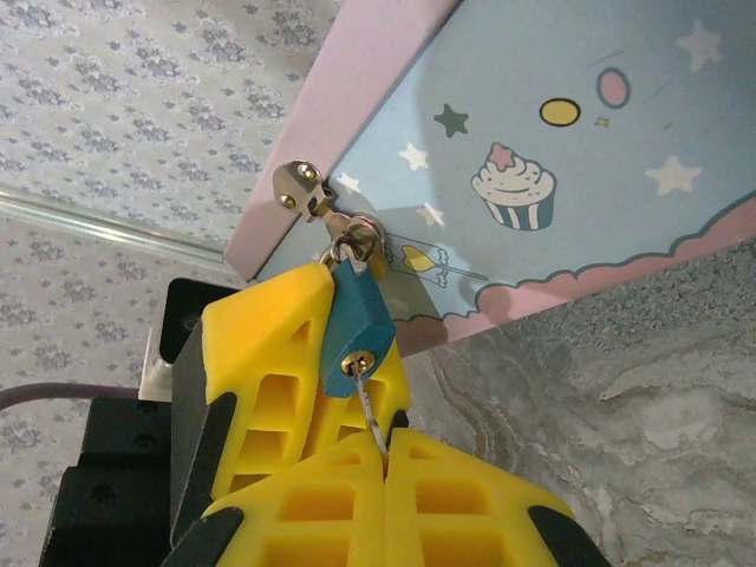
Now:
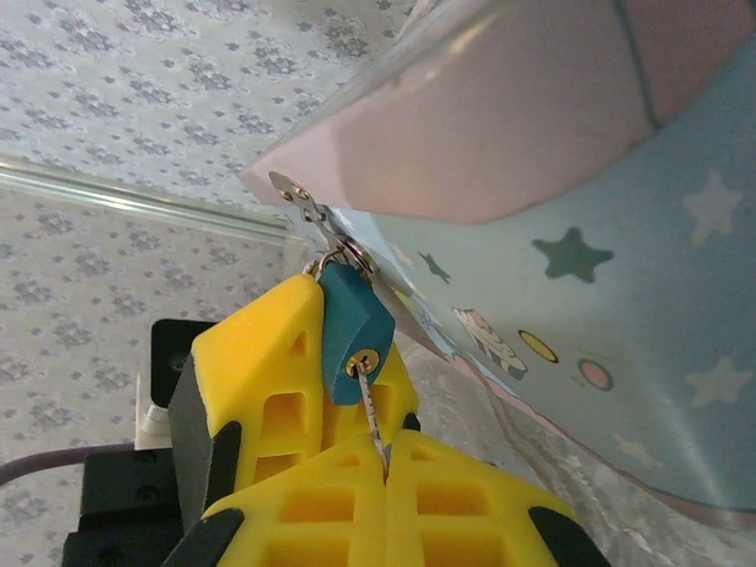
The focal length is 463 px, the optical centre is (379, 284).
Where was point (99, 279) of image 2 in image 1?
[84, 305]
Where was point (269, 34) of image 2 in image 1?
[262, 83]
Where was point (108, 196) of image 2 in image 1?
[100, 227]
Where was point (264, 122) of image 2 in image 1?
[252, 161]
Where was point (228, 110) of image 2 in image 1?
[221, 149]
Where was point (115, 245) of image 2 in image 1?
[102, 273]
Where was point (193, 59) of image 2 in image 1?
[192, 102]
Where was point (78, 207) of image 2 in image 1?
[70, 236]
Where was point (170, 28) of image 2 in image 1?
[174, 74]
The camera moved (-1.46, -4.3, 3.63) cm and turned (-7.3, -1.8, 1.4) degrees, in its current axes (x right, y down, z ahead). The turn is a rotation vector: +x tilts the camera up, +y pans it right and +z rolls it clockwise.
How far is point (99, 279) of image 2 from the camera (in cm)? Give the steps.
Same point in image 1: (84, 305)
Lens distortion: small
Corrected for the turn = (84, 305) rotated by (7.3, 1.8, -1.4) degrees = (104, 253)
Parallax in y = 253 - 279 = -26 px
Pixels from centre = 253 - 284 = -31 px
Depth = (focal length * move down - pixels from centre * move ahead) / parallax = (463 * (-4.3) - (-31) * 3.63) / (-26) = (-1990.9 - (-112.53)) / (-26) = -1878.37 / (-26) = 72.2 cm
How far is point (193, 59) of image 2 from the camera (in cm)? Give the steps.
Same point in image 1: (192, 102)
Lens distortion: small
Corrected for the turn = (192, 102) rotated by (7.3, 1.8, -1.4) degrees = (193, 38)
Parallax in y = 38 - 59 = -21 px
Pixels from centre = 38 - 284 = -246 px
Depth = (focal length * move down - pixels from centre * move ahead) / parallax = (463 * (-4.3) - (-246) * 3.63) / (-21) = (-1990.9 - (-892.98)) / (-21) = -1097.92 / (-21) = 52.3 cm
